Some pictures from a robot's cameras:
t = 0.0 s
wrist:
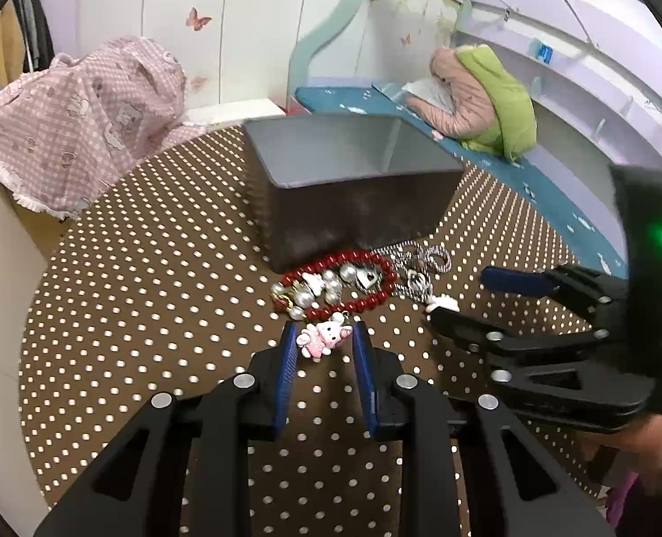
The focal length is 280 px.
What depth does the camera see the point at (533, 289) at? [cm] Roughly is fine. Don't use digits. sixteen centimetres
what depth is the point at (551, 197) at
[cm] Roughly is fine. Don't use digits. one hundred centimetres
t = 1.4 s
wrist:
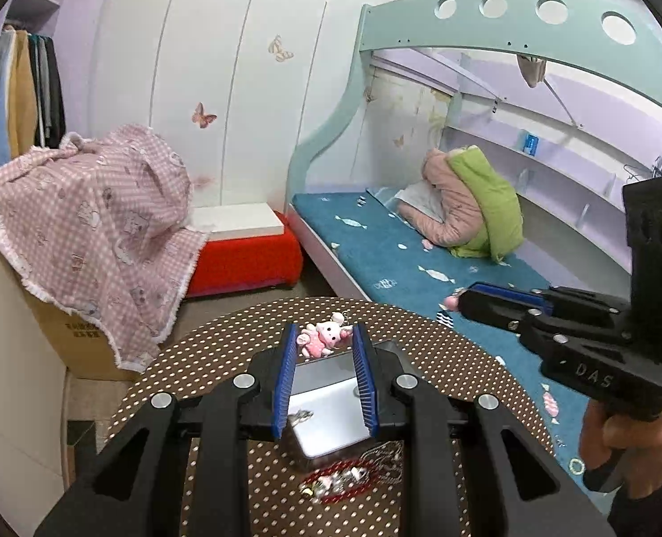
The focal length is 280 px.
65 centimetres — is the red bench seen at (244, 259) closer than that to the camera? nope
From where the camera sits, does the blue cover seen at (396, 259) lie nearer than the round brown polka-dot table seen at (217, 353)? nope
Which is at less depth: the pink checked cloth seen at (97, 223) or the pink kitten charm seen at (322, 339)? the pink kitten charm
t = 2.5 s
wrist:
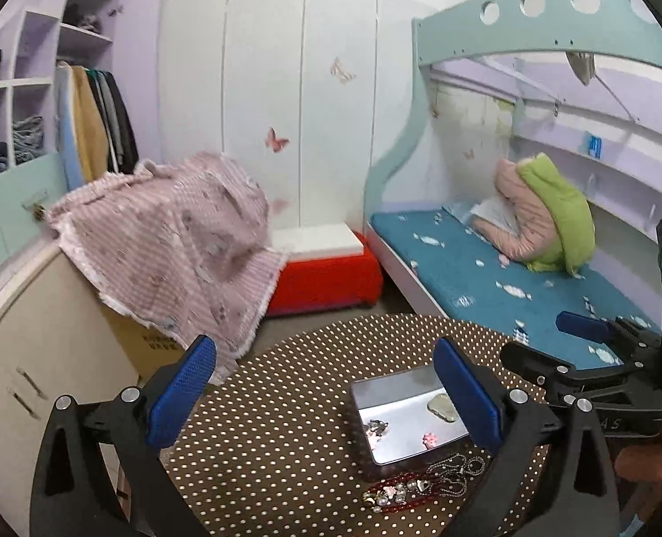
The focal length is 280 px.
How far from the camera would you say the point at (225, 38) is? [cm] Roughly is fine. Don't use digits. ninety-one centimetres
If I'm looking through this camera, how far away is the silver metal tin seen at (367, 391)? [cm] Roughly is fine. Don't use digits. twenty-seven centimetres
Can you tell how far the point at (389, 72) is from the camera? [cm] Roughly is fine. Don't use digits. one hundred eighteen centimetres
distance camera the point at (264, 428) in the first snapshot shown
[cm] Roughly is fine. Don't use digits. six centimetres
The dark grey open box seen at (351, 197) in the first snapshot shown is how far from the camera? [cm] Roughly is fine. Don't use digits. fifteen centimetres
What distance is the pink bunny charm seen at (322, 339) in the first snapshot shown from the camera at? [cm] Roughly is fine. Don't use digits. thirteen centimetres
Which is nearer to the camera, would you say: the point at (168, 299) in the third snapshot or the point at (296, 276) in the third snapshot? the point at (168, 299) in the third snapshot
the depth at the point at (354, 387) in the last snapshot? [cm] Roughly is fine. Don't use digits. twenty-five centimetres
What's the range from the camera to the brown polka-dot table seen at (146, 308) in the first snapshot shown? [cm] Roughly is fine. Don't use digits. fourteen centimetres
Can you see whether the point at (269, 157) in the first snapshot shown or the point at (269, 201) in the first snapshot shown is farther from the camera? the point at (269, 157) in the first snapshot shown
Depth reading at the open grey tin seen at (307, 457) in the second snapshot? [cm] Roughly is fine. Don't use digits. eighteen centimetres
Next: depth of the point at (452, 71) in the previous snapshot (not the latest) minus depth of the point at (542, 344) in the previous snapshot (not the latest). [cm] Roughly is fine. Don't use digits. one hundred thirty-one centimetres
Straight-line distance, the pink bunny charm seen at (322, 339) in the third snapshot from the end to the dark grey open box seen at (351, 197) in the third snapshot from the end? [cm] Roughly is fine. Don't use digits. eight centimetres
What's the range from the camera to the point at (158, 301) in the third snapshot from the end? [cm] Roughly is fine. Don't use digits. fifteen centimetres
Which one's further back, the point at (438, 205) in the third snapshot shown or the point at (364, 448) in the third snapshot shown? the point at (438, 205) in the third snapshot shown
